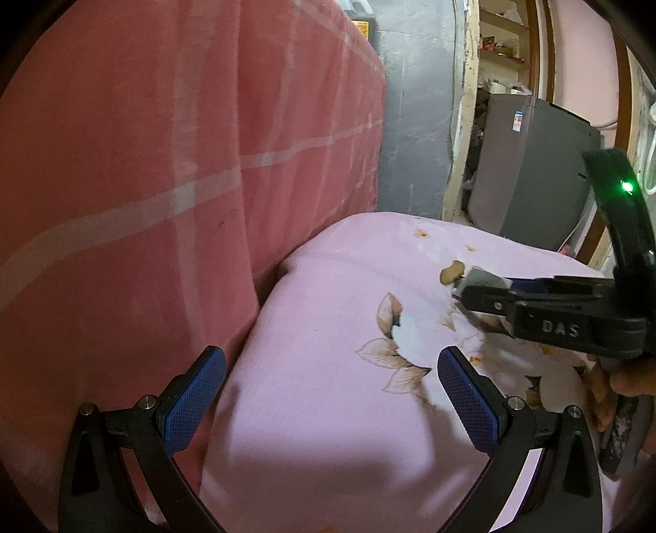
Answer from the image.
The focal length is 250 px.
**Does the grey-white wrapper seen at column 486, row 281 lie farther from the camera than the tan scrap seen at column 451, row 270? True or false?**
False

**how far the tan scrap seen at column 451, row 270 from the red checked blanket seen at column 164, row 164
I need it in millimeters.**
It comes to 213 mm.

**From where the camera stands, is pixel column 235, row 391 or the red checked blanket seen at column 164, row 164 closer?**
The red checked blanket seen at column 164, row 164 is closer to the camera.

